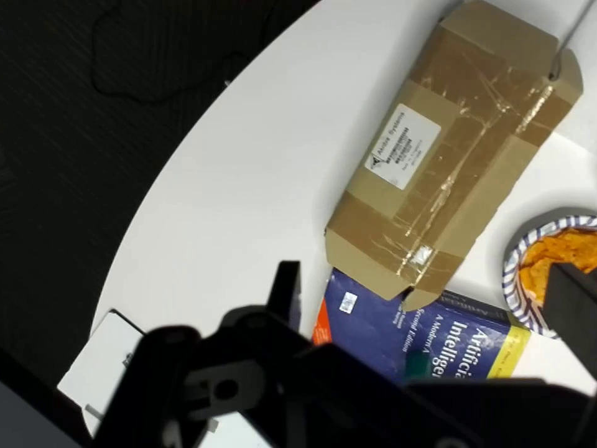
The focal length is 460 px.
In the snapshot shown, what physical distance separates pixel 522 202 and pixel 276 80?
0.32 metres

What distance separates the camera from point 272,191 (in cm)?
57.9

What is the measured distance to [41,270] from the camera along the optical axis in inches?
70.45

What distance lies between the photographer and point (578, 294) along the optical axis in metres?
0.13

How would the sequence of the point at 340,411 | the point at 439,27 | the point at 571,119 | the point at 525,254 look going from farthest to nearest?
the point at 525,254
the point at 571,119
the point at 439,27
the point at 340,411

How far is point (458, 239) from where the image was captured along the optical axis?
473mm

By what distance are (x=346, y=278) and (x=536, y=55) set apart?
0.998 ft

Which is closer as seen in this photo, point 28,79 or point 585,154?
point 585,154

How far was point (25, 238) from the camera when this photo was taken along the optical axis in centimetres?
176.1

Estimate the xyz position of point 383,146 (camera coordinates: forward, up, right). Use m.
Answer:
(0.476, 0.082, 0.090)

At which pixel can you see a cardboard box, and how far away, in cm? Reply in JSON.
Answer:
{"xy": [449, 156], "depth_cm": 44.8}

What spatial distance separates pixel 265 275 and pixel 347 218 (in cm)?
16.3

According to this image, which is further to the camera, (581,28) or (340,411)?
(581,28)

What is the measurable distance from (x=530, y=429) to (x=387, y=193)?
1.359 ft

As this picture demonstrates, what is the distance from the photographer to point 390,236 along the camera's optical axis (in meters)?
0.49

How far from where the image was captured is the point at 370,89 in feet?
1.68

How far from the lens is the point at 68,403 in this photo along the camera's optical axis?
1.92 m

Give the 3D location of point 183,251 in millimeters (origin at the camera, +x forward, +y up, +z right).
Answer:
(642, -37, -157)

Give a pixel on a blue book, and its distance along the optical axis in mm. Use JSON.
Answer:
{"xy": [369, 329], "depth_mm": 552}
